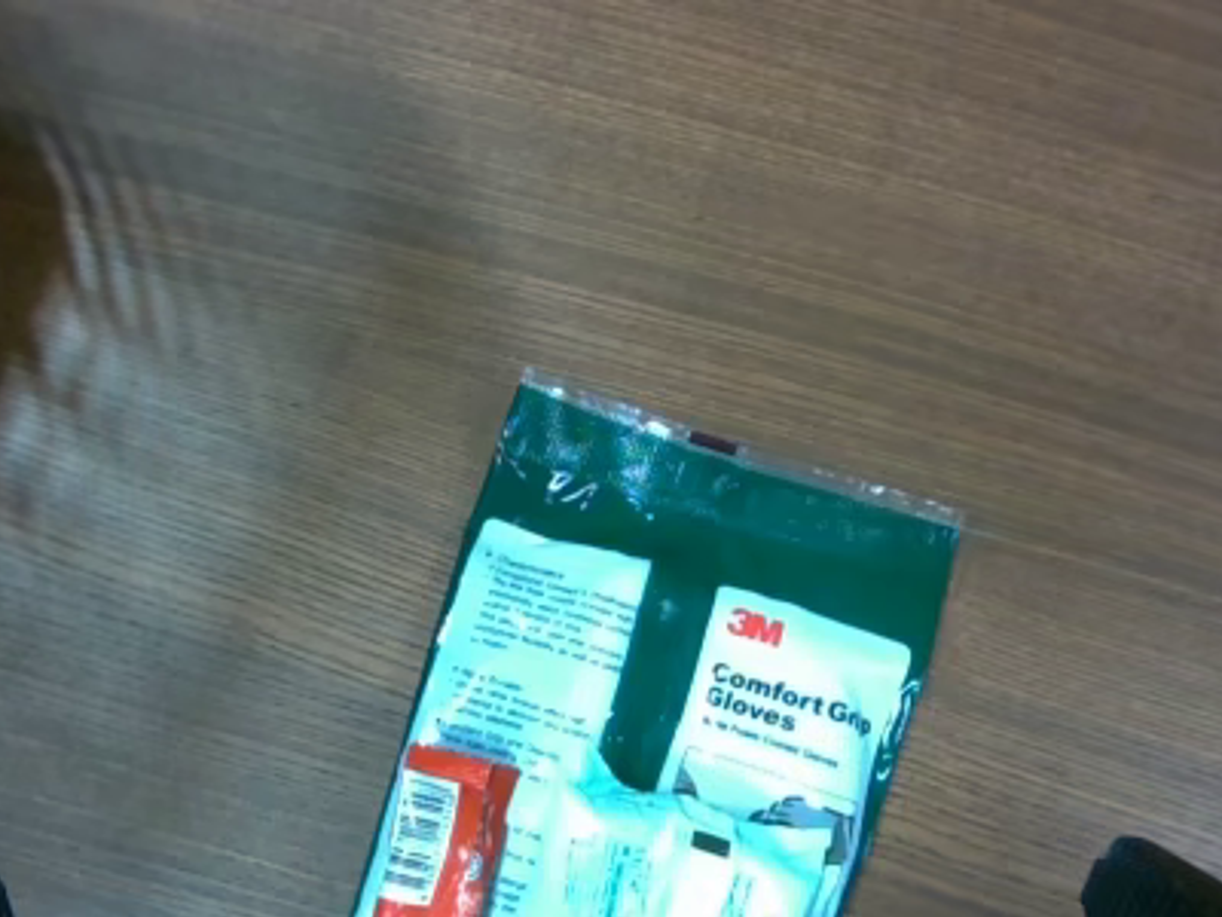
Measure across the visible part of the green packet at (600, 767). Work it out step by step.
Actual size ~ 13.7 cm
Edges: (415, 708), (866, 853)
Apparent size = sqrt((866 - 415)**2 + (853 - 708)**2) = 474 px
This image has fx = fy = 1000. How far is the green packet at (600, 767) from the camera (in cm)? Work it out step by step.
Distance = focal length * actual size / apparent size = 1000 * 13.7 / 474 = 28.9 cm
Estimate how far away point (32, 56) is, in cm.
32.6
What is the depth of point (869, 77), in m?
0.334
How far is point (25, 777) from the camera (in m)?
0.285
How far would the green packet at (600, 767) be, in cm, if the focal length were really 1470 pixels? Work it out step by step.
Distance = focal length * actual size / apparent size = 1470 * 13.7 / 474 = 42.5 cm
